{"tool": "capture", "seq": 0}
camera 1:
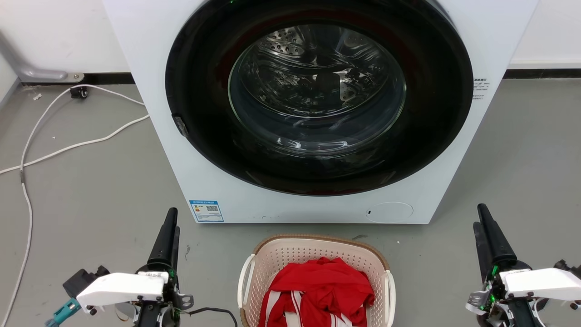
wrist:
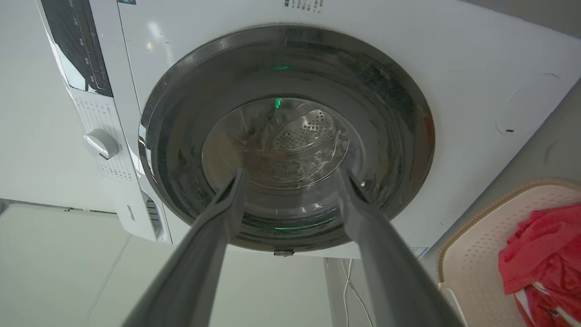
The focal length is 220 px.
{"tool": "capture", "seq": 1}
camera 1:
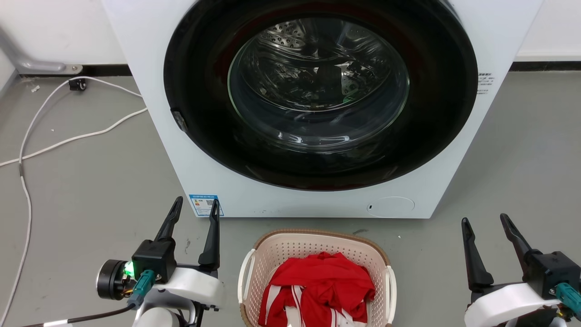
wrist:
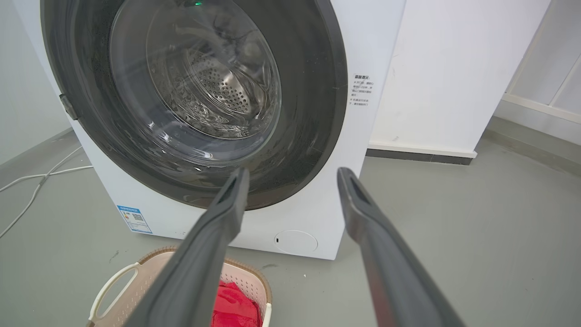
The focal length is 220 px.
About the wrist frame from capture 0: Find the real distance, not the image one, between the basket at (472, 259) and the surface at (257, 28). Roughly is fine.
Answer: About 58 centimetres apart.
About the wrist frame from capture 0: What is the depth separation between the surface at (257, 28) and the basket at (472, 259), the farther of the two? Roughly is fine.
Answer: Close to 16 centimetres.
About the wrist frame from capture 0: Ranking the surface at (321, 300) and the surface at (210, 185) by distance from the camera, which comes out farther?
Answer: Probably the surface at (321, 300).
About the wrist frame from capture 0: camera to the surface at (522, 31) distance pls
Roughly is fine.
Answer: The camera is 31 centimetres from the surface at (522, 31).
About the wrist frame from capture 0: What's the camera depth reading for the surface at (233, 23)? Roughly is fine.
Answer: I'd say 29 centimetres.
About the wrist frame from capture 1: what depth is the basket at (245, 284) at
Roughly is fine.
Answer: Estimated at 48 centimetres.
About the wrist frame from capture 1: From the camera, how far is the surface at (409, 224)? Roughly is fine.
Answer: It's about 75 centimetres away.
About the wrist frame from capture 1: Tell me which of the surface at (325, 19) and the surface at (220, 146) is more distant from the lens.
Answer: The surface at (220, 146).
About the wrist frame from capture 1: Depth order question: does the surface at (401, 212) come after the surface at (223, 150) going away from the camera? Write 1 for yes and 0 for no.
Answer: 1
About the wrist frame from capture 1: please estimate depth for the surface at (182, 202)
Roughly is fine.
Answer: Its depth is about 50 centimetres.
